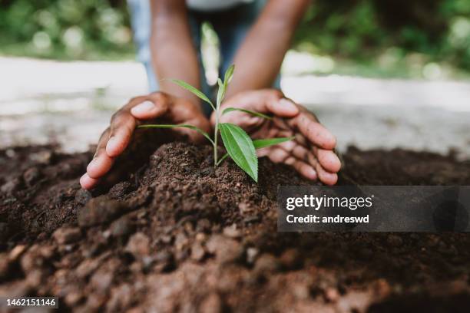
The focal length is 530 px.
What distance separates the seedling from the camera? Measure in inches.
23.9 inches
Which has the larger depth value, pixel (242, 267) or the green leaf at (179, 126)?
the green leaf at (179, 126)
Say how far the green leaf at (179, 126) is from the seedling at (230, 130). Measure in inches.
2.3 inches
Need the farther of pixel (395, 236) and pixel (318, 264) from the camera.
pixel (395, 236)
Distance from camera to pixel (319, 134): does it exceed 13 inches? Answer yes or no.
yes
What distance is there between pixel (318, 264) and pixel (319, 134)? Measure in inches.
8.9 inches
